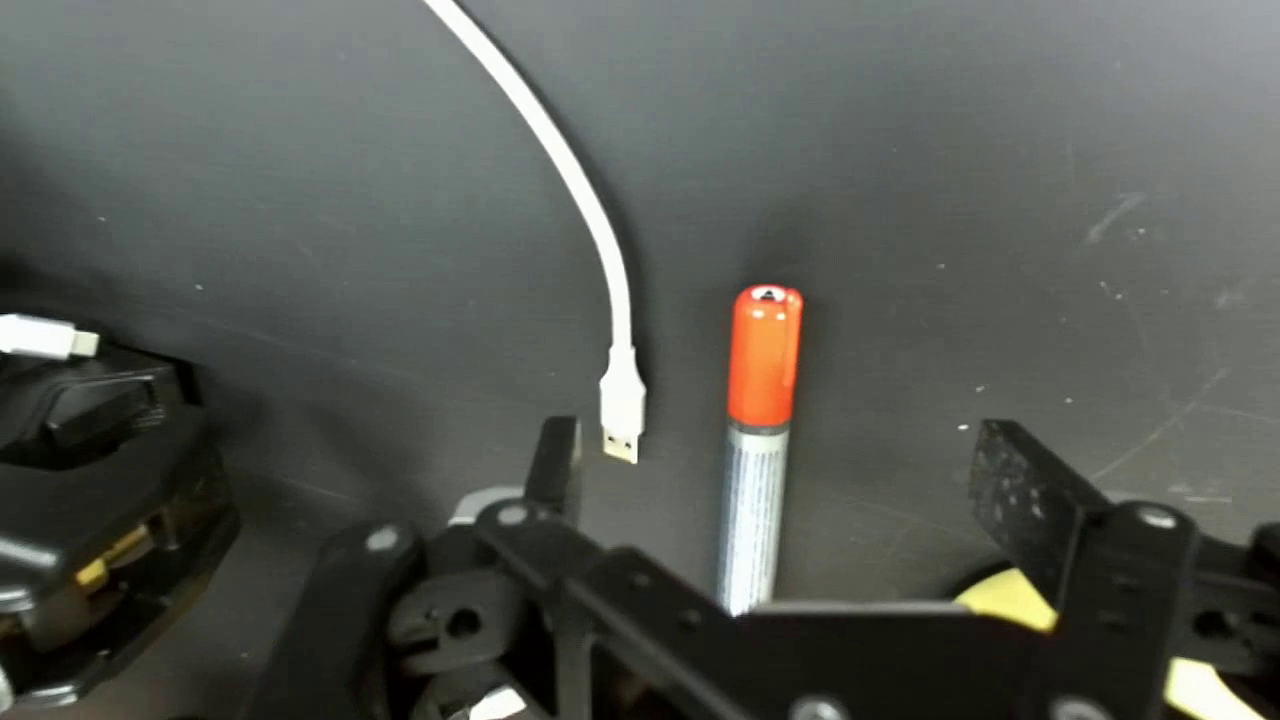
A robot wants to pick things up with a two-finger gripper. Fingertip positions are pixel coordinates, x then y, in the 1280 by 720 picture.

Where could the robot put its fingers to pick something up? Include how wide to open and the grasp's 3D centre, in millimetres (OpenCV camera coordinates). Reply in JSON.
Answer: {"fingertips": [[691, 445], [823, 456]], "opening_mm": 40, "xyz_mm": [34, 27, 225]}

